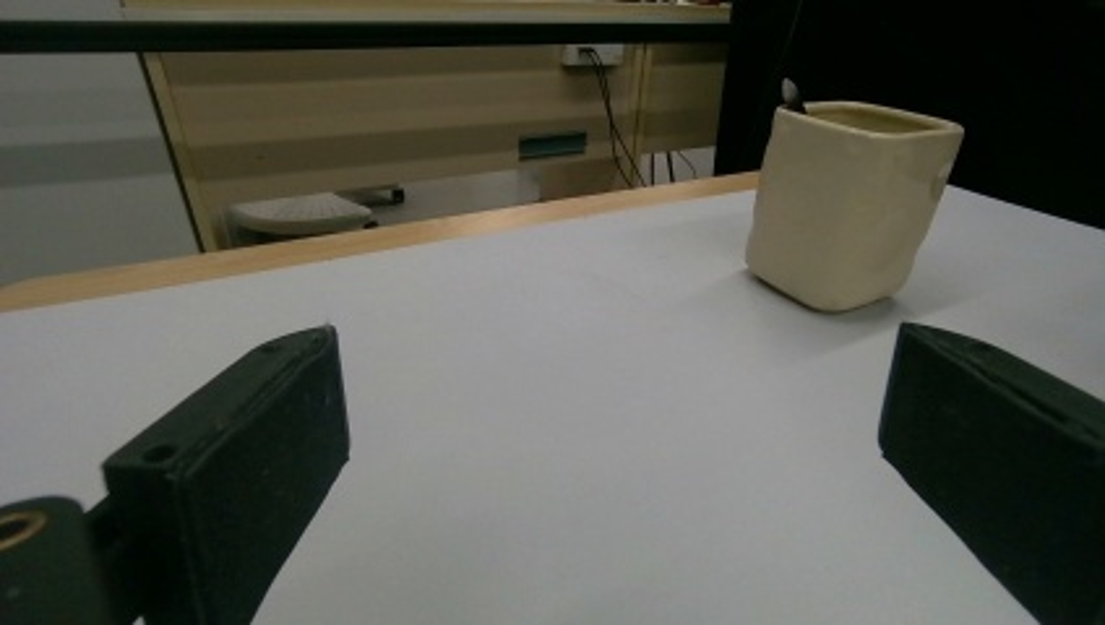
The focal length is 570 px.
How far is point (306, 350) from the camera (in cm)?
8.3
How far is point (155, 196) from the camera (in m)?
1.192
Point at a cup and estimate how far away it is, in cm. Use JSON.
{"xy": [850, 201], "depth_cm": 29.9}
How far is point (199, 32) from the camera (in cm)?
86.1
